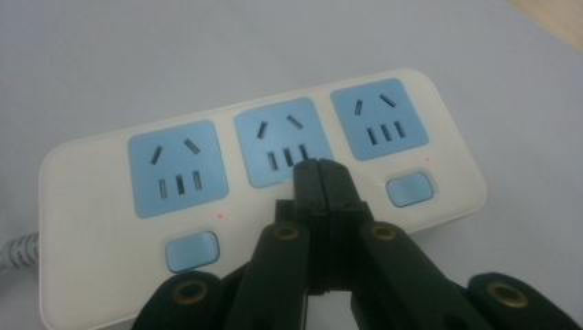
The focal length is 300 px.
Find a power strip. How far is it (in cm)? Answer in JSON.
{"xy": [161, 190], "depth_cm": 11.0}
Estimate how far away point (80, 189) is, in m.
0.109
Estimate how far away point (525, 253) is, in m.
0.139
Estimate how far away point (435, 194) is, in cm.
11.6
